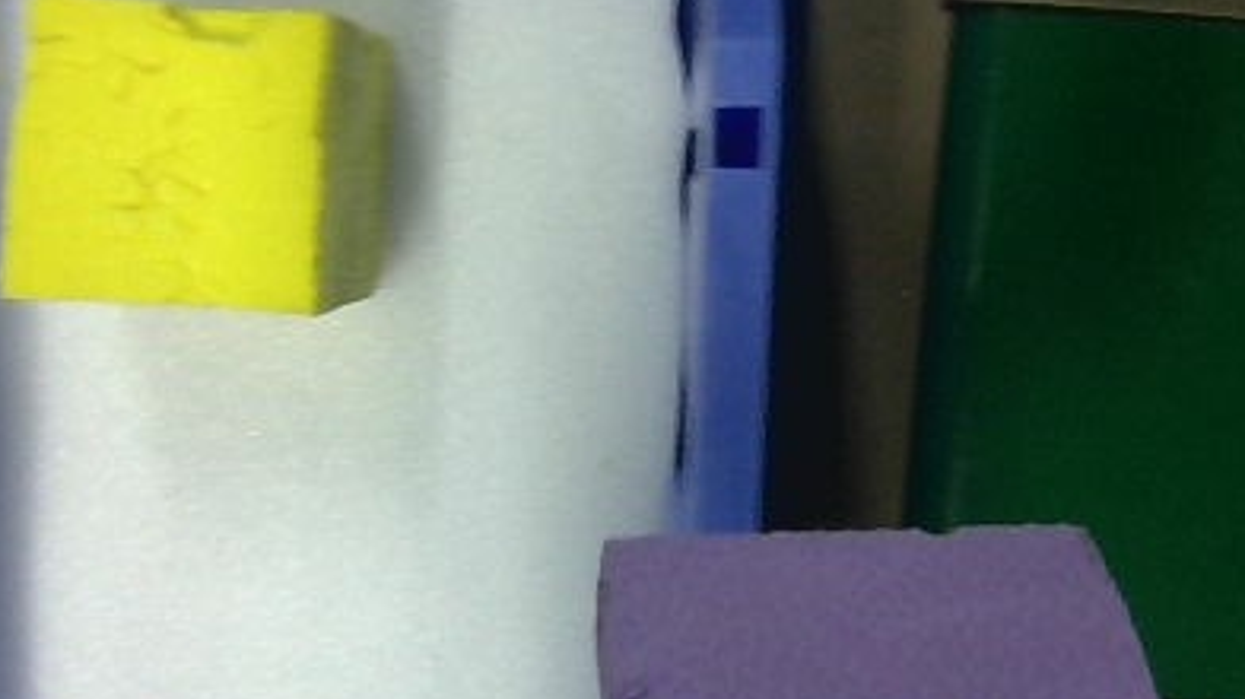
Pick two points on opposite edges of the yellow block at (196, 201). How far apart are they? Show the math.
Physical size ≈ 6.0 cm
Edges: (187, 303), (213, 12)
Apparent size = √((213 − 187)² + (303 − 12)²) = 292 px
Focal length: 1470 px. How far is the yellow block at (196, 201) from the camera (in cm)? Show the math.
Depth = focal length × physical size ÷ apparent size = 1470 × 6.0 ÷ 292 = 30.2 cm
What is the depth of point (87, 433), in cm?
34.2
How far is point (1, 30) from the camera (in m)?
0.334
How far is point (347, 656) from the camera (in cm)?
35.1
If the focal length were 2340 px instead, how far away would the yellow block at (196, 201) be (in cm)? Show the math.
Depth = focal length × physical size ÷ apparent size = 2340 × 6.0 ÷ 292 = 48.1 cm
